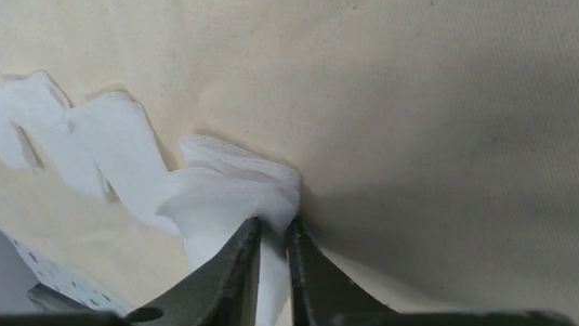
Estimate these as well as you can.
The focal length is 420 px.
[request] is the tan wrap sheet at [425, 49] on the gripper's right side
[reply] Yes
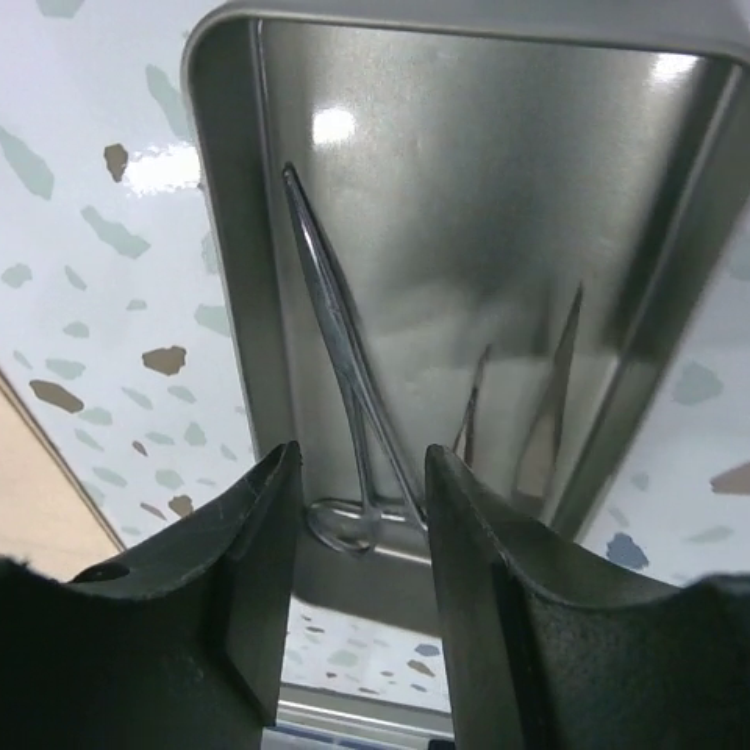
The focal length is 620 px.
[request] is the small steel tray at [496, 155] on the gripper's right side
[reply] Yes
